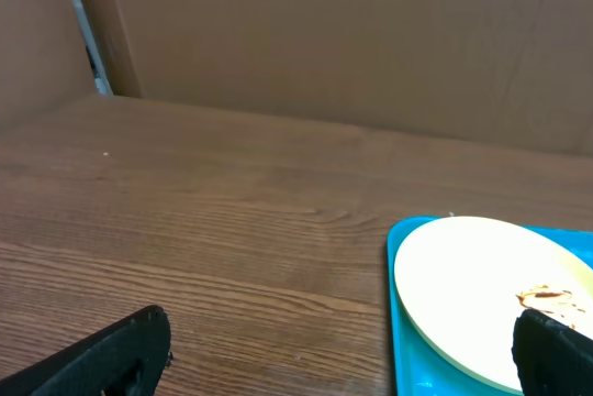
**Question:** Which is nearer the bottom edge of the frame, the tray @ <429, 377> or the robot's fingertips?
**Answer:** The tray @ <429, 377>

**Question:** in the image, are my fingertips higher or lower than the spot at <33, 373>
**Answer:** Higher

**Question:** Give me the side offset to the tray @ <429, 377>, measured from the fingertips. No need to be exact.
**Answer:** 6 centimeters to the right

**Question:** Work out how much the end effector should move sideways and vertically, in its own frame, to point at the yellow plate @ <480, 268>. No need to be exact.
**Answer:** 13 centimeters to the right, then 14 centimeters down

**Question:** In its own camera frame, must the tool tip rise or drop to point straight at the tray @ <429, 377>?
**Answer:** Down

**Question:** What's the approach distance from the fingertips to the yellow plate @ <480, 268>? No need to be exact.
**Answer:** 20 centimeters

